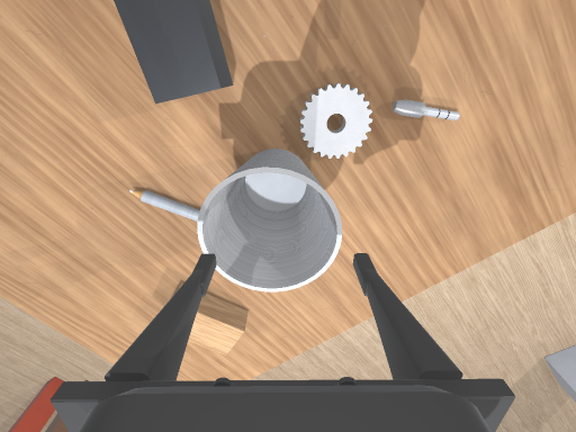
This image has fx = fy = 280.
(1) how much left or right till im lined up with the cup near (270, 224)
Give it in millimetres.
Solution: 13 millimetres to the left
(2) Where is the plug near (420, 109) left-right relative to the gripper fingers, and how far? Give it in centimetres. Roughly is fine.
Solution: 10 centimetres to the right
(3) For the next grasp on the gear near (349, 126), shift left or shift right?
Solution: right
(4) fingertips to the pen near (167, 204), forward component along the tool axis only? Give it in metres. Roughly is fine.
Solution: roughly 0.10 metres
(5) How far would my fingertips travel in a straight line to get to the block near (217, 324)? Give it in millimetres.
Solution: roughly 174 millimetres
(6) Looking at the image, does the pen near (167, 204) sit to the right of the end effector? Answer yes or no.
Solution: no
